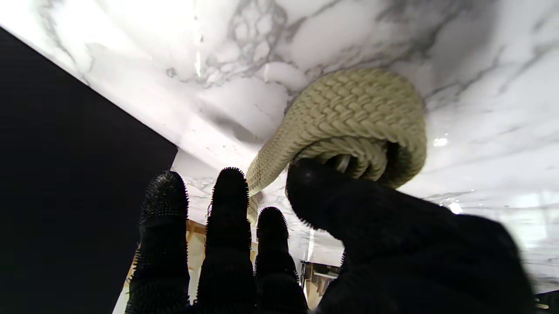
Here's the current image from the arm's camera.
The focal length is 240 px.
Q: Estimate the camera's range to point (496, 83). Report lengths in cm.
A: 9.0 cm
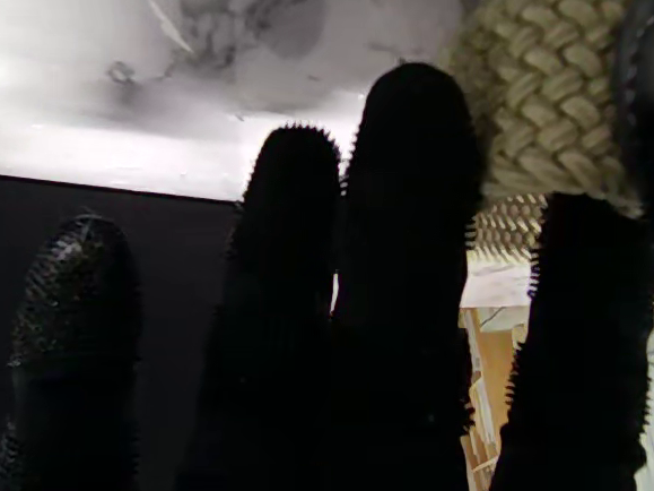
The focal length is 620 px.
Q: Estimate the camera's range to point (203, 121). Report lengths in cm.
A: 13.6 cm
